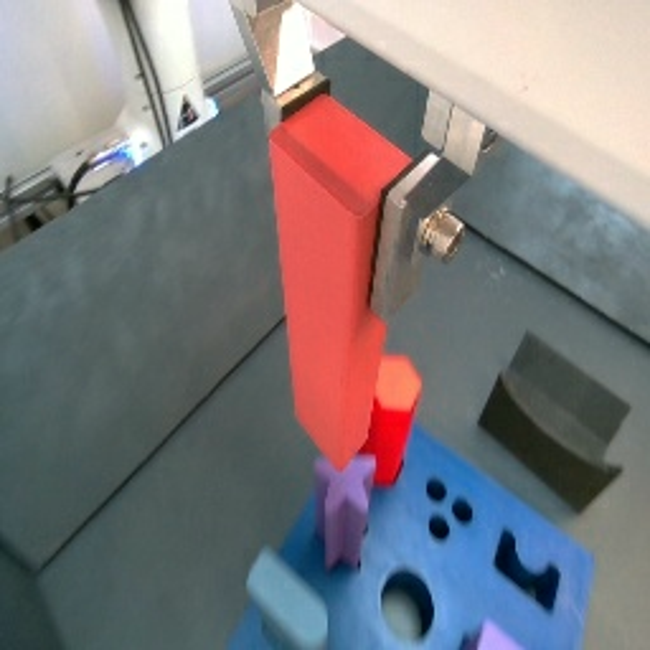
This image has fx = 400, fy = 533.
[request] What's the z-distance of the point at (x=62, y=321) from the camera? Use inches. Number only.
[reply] 16
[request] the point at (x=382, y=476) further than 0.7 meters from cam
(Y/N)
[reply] N
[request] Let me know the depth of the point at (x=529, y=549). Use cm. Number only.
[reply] 35
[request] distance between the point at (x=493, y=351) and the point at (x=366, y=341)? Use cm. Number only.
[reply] 42
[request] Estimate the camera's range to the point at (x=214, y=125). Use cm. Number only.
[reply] 48
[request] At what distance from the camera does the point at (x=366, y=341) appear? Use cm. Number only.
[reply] 16
